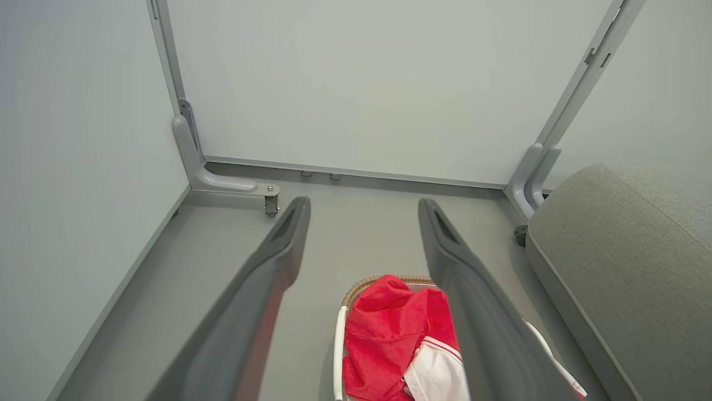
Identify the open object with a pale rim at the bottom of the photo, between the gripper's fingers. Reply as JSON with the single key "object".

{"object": "basket"}

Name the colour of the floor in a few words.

Grey

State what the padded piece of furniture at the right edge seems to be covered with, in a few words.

Woven fabric

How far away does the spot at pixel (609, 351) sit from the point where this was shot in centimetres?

43.5 cm

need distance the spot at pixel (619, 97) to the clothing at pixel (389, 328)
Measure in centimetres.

86.3 cm

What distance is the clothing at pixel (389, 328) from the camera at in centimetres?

39.9 cm

